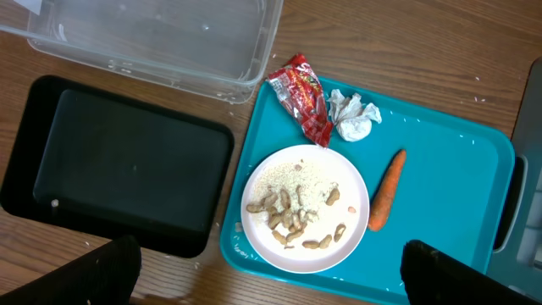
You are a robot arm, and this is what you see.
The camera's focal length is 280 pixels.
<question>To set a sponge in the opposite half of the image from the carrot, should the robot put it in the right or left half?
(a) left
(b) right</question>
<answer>a</answer>
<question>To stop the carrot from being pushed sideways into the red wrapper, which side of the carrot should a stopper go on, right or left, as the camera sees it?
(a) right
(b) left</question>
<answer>b</answer>
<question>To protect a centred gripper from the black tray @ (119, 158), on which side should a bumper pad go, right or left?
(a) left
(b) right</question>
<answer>a</answer>
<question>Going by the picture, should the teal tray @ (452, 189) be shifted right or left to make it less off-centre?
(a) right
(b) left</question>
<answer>b</answer>
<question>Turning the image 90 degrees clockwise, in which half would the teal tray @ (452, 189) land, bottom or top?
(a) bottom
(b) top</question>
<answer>a</answer>
